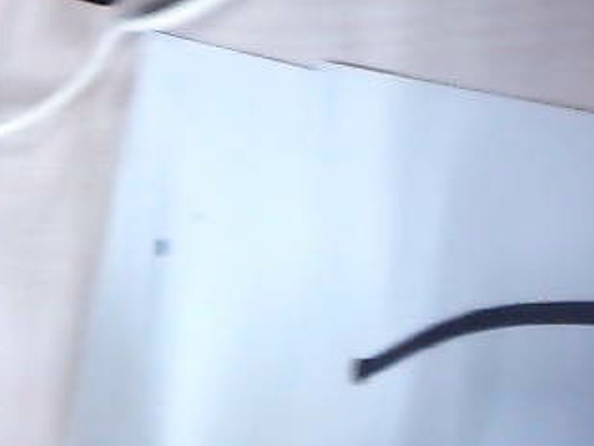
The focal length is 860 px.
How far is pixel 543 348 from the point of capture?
0.468 feet

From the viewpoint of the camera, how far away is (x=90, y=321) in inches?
11.63

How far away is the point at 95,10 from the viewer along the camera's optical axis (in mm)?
316

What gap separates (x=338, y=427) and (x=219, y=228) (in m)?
0.07

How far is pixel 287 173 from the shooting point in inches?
8.20

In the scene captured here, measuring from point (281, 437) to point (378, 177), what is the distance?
0.216ft

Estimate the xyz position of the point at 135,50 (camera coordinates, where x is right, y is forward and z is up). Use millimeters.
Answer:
(-53, 285, 56)

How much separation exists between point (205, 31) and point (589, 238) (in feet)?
0.47

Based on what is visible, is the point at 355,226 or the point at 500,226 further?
the point at 355,226

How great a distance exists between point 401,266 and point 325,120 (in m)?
0.04

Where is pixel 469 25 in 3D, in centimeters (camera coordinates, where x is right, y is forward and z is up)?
(3.3, 16.3, 3.7)

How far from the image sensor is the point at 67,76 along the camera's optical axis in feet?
1.09

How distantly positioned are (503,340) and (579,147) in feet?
0.12

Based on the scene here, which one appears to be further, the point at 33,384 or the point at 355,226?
the point at 33,384

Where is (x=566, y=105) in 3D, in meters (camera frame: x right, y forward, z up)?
(0.045, 0.144, 0.020)

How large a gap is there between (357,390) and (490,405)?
0.04 metres

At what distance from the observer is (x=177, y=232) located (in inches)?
9.88

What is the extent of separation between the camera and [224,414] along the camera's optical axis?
0.22m

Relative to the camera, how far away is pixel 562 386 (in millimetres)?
139

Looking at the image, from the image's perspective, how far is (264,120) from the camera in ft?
0.72

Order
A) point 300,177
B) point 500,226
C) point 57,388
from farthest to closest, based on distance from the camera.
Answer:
point 57,388
point 300,177
point 500,226

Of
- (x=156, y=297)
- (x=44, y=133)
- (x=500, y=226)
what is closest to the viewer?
(x=500, y=226)

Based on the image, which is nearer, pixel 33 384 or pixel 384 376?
pixel 384 376
